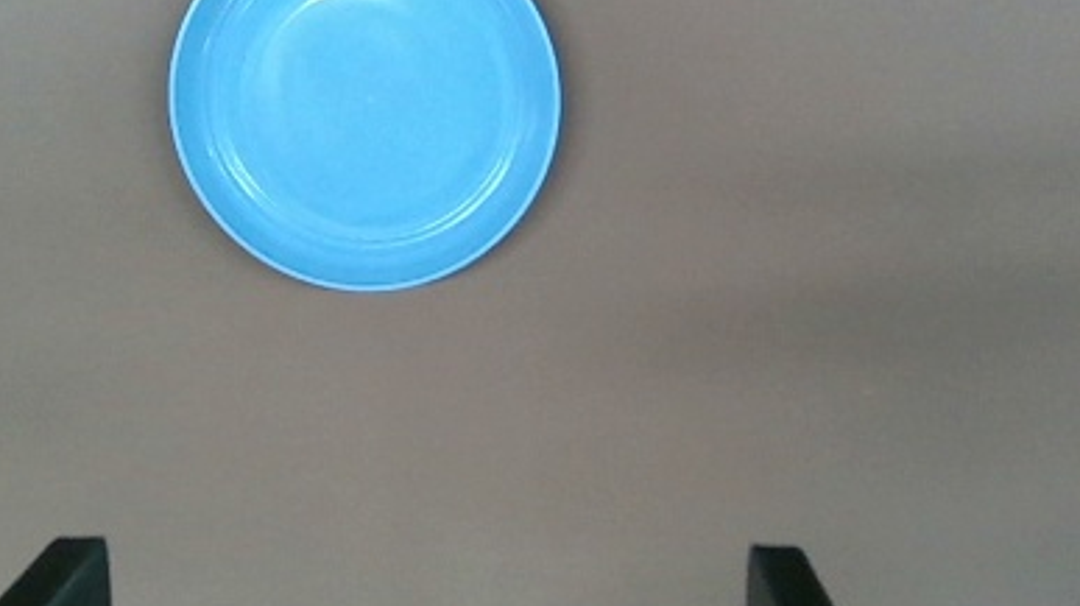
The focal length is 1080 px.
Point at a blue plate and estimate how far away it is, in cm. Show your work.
Pixel: (364, 82)
Edge pixels: (171, 97), (559, 97)
Apparent span = 559 - 171 = 388 px
Actual span ≈ 19.9 cm
Distance from the camera = focal length * actual span / apparent span = 1080 * 19.9 / 388 = 55.4 cm
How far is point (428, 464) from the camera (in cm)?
61.4
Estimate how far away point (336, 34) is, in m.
0.56
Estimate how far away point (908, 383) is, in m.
0.61
